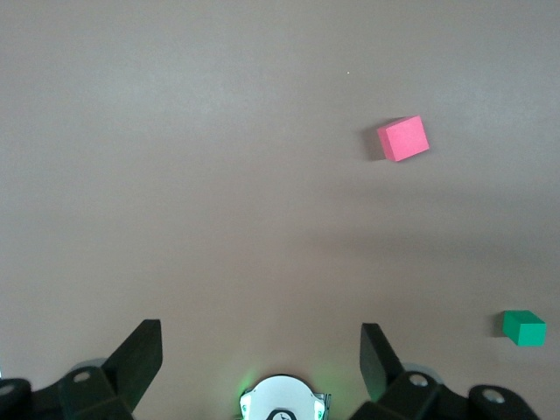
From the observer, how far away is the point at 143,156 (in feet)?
2.124

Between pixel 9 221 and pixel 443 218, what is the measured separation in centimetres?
87.1

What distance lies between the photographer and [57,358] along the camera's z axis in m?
0.760

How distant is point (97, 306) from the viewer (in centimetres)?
72.6

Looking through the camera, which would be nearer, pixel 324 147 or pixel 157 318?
pixel 324 147

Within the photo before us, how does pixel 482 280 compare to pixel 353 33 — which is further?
pixel 482 280

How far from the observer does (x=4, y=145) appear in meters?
0.651

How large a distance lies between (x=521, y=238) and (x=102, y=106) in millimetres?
841

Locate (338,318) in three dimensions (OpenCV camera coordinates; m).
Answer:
(0.117, 0.221, 0.712)

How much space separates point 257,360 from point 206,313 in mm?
157

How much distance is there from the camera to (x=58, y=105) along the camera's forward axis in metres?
0.630

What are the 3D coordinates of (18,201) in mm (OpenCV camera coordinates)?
(-532, -24, 677)

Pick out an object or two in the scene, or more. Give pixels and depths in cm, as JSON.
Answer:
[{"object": "green cube", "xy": [523, 327], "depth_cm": 65.2}, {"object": "red cube", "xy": [404, 137], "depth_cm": 56.8}]

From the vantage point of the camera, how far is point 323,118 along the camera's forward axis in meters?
0.620

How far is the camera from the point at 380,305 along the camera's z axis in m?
0.702

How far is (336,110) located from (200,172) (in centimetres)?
27.9

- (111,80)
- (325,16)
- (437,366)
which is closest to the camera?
(325,16)

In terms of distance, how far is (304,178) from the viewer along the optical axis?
2.122ft
